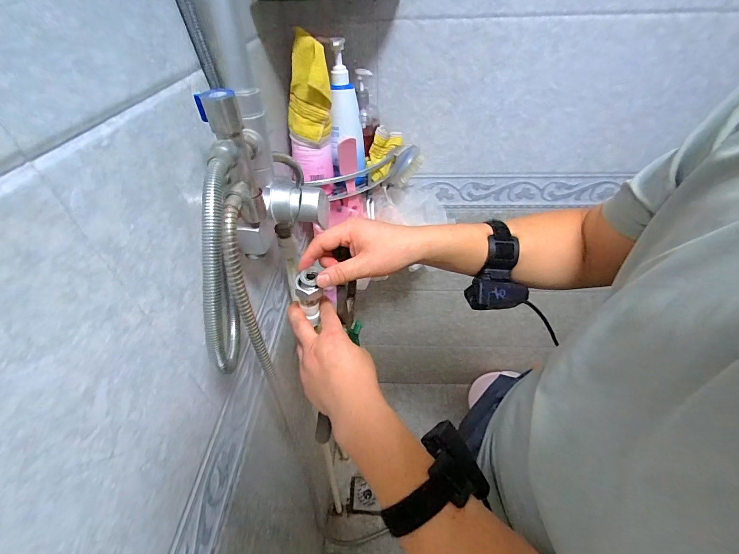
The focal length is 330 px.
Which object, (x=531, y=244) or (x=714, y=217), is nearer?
(x=714, y=217)

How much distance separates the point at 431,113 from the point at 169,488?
2.327 ft

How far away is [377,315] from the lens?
1.116 metres

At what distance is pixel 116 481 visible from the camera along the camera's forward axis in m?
0.227

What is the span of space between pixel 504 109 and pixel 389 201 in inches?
11.40

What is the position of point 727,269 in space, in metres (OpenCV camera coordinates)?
(0.203, -0.004, 0.187)

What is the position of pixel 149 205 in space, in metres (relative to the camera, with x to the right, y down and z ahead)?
(-0.171, -0.055, 0.257)

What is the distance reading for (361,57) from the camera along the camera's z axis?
585mm

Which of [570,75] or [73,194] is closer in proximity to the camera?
[73,194]

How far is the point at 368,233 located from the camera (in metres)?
0.359

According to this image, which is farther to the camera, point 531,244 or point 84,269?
point 531,244

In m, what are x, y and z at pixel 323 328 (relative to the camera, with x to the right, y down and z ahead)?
(-0.052, 0.057, 0.371)

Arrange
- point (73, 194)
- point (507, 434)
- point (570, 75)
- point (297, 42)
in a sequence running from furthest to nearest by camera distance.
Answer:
point (570, 75) → point (297, 42) → point (507, 434) → point (73, 194)

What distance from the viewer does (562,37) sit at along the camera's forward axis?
1.828ft

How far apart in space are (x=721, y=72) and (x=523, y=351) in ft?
2.925

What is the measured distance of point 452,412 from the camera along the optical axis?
1.291 meters

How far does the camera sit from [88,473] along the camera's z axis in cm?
20.5

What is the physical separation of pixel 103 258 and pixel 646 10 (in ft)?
2.618

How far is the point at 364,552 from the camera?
1020mm

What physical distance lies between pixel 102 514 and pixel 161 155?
0.259m

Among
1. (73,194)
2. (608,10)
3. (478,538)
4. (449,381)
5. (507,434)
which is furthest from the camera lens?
(449,381)

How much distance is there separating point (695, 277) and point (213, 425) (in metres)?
0.431

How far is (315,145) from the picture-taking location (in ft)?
1.806
